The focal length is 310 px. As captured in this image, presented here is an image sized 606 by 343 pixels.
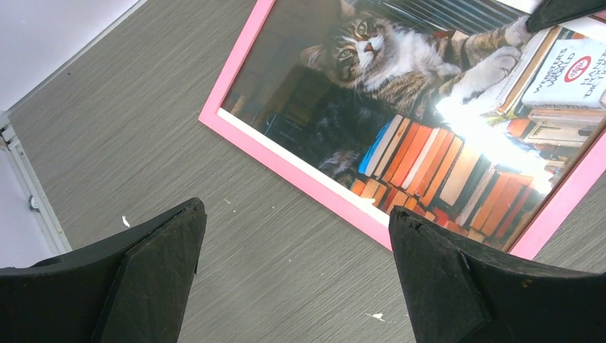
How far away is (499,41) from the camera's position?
356mm

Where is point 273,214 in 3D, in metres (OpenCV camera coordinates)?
(-0.040, 0.058, 0.418)

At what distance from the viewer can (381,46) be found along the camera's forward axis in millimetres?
409

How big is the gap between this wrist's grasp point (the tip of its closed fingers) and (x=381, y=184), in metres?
0.263

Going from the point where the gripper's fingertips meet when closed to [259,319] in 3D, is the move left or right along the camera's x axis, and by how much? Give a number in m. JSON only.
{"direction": "left", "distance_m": 0.054}

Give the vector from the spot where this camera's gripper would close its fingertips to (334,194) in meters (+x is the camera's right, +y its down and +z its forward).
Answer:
(0.045, 0.011, 0.255)

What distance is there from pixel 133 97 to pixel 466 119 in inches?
19.15

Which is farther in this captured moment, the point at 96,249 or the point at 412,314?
the point at 412,314

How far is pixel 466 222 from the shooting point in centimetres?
36.6

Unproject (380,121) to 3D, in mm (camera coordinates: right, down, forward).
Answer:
(101, -65, 403)

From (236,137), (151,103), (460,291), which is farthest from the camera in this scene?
(151,103)

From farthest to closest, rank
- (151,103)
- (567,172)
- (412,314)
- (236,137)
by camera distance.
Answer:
(151,103) > (236,137) > (567,172) > (412,314)

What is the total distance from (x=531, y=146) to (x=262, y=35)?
15.11 inches

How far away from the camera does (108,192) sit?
0.470m

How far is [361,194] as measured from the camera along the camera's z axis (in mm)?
396

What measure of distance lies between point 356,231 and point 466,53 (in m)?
0.255

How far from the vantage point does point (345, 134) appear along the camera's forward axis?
41.3 centimetres

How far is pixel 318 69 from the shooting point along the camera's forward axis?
0.437 metres

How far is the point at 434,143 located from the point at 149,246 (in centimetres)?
35.8

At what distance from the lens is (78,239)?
0.466 meters

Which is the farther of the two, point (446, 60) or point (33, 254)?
point (33, 254)

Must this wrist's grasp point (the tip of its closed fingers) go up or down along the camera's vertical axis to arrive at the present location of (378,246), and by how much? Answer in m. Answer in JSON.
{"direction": "down", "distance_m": 0.076}

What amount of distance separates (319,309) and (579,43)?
41.7 cm

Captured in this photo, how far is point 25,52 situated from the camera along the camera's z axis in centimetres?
49.7

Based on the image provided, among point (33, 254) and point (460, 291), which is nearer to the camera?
point (460, 291)

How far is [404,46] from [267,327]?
1.321 ft

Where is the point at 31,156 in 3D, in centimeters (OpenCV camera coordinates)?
(-45.0, -2.6, 50.7)
